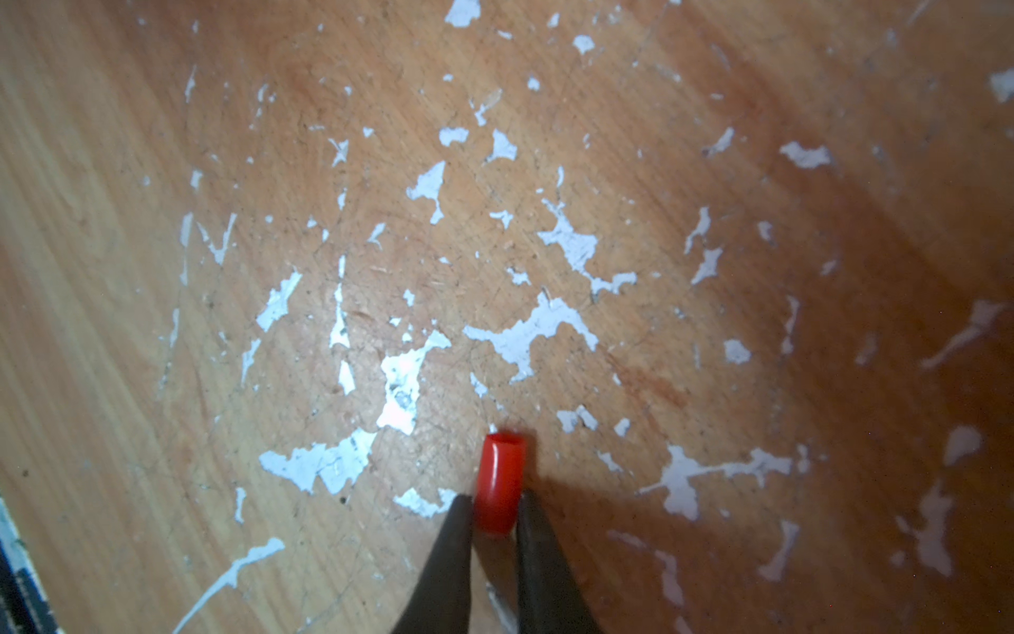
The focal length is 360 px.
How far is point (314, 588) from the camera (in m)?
0.108
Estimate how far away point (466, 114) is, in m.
0.106
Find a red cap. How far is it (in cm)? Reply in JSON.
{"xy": [505, 447], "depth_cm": 9.2}
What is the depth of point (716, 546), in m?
0.091
